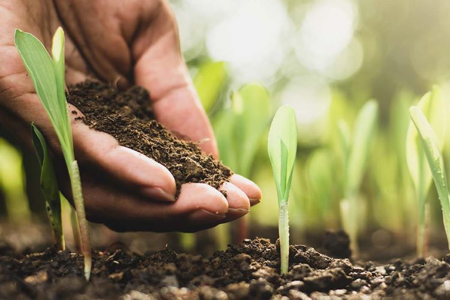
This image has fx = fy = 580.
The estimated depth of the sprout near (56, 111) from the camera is 0.276 meters.
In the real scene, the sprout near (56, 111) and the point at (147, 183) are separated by 0.056 meters, point to point.
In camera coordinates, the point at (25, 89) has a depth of 0.311 meters.
